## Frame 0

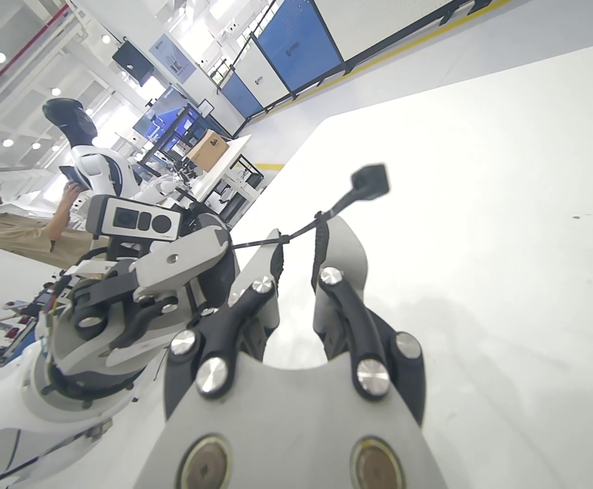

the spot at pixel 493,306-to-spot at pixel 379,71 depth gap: 1.80 m
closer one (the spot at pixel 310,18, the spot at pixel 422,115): the spot at pixel 422,115
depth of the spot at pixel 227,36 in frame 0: 4.00 m
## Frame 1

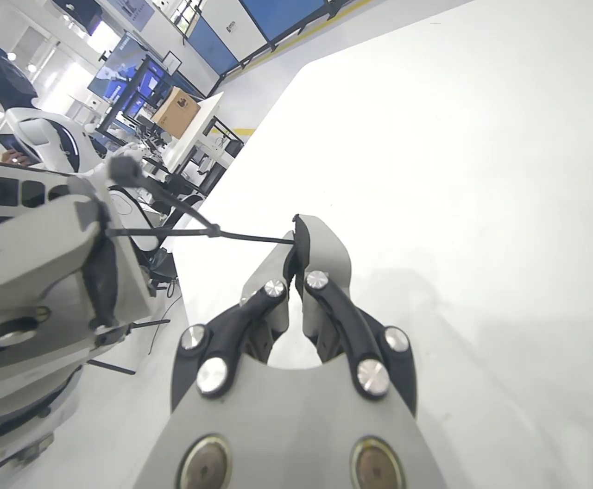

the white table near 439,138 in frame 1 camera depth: 0.20 m
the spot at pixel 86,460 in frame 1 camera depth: 1.74 m
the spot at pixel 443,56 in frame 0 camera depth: 1.47 m
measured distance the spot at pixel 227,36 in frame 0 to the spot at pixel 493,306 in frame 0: 5.67 m
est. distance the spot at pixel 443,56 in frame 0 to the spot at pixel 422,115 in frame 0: 1.74 m
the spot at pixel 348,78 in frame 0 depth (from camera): 2.37 m
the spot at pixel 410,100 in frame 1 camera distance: 0.25 m
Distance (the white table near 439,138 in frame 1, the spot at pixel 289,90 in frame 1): 0.42 m
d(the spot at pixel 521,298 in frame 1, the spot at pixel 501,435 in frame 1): 0.07 m
